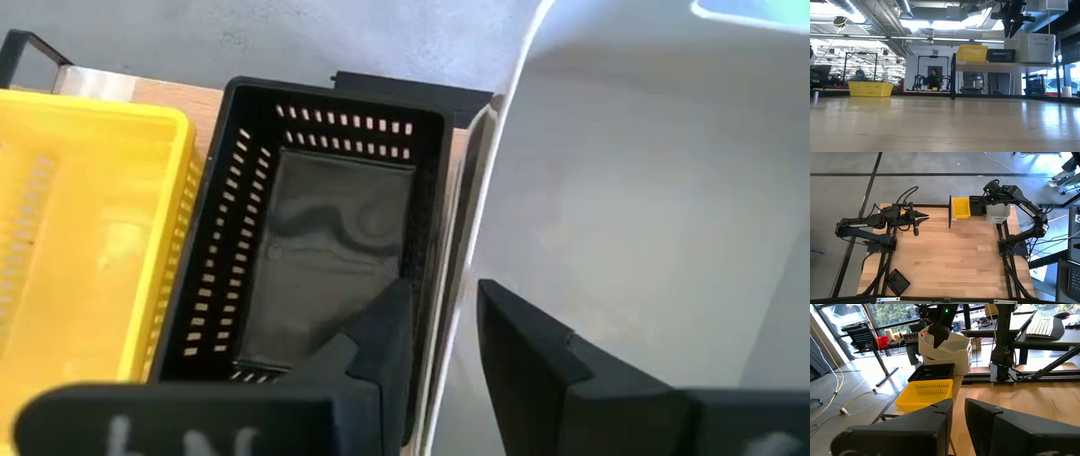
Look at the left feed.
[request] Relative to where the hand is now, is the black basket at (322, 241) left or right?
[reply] left
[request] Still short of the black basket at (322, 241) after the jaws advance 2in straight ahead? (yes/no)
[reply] yes
